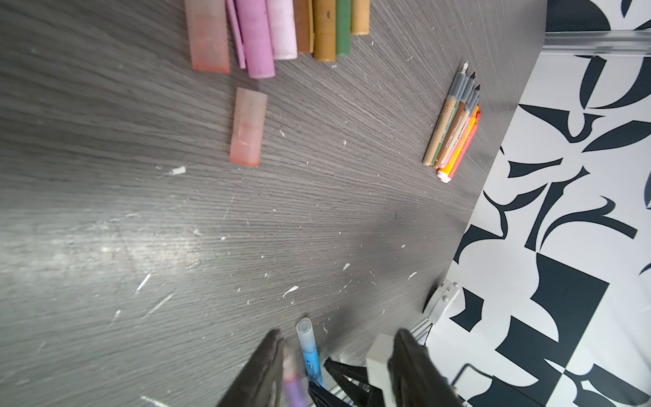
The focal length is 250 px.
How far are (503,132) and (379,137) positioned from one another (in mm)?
531

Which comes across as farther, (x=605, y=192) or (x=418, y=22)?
(x=605, y=192)

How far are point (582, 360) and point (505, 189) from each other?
0.399m

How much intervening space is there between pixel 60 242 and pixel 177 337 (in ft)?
0.275

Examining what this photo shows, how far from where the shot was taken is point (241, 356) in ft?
0.683

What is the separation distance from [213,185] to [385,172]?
0.178 m

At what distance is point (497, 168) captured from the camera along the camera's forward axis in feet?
2.233

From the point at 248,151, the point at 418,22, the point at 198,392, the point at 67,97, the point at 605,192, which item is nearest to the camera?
the point at 67,97

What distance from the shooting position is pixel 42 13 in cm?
8.5

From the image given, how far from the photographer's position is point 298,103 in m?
0.163

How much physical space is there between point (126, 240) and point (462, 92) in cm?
35.8

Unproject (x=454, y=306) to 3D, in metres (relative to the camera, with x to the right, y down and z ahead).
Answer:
(0.382, 0.283, 0.726)

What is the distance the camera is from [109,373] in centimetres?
14.1

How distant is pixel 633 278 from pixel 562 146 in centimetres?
30.1

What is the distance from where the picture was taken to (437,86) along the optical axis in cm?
28.4

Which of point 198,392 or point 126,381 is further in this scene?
point 198,392

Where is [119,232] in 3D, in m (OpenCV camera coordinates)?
(-0.095, 0.012, 0.121)

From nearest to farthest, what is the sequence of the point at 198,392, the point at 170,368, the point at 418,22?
1. the point at 170,368
2. the point at 198,392
3. the point at 418,22

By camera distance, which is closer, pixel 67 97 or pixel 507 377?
pixel 67 97

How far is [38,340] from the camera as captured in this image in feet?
0.377

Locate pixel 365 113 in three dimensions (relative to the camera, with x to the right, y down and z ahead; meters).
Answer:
(0.035, -0.071, 0.212)

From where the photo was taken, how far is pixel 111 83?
0.333ft

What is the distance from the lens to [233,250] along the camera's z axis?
16.7cm
